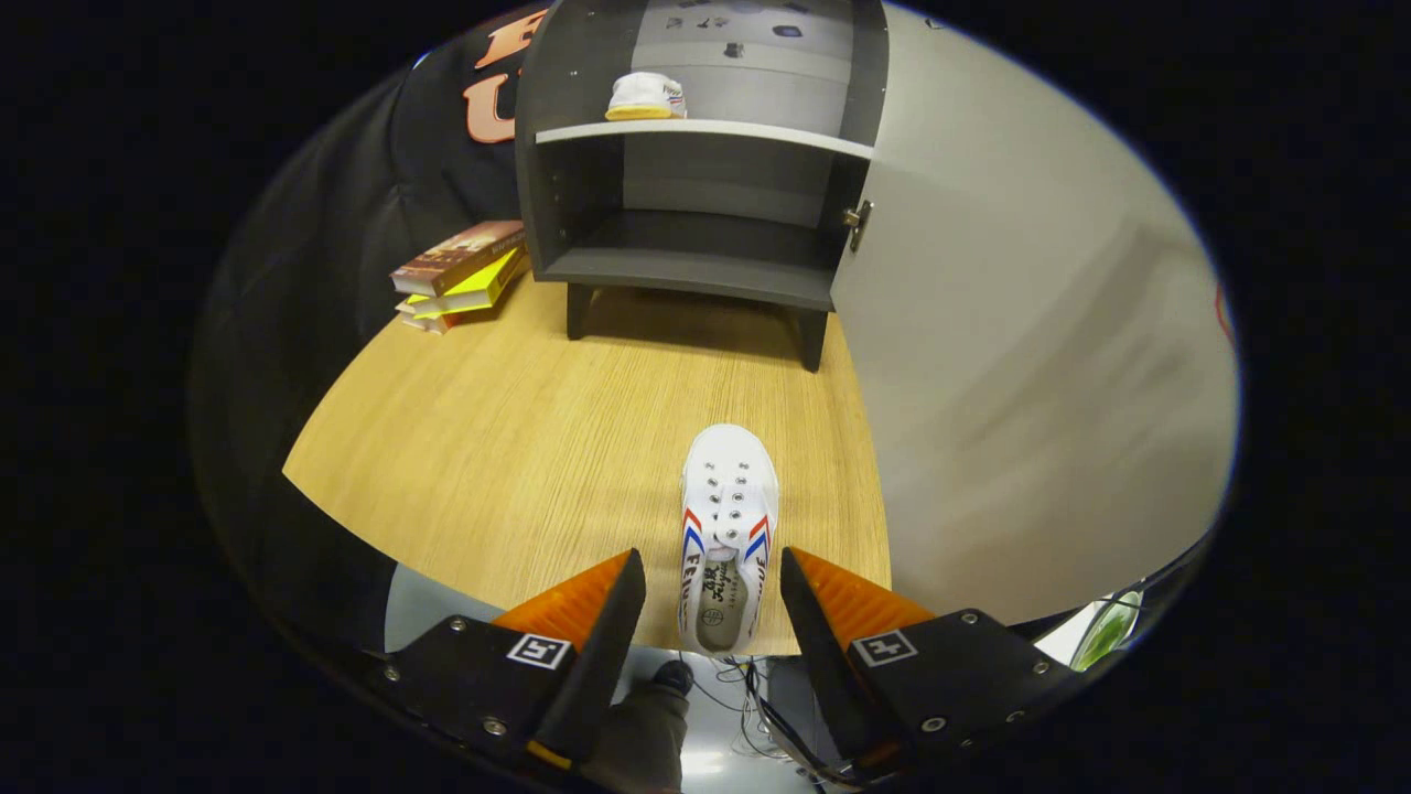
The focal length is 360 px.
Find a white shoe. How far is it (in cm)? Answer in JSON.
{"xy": [728, 518], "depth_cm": 26.2}
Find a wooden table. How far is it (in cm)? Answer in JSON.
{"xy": [496, 441], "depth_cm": 34.1}
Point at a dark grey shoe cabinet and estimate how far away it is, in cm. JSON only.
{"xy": [695, 165], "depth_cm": 47.2}
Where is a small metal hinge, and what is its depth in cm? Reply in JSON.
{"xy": [858, 221], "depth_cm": 26.6}
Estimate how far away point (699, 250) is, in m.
0.409
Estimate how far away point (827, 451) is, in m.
0.362
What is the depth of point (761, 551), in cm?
24.7
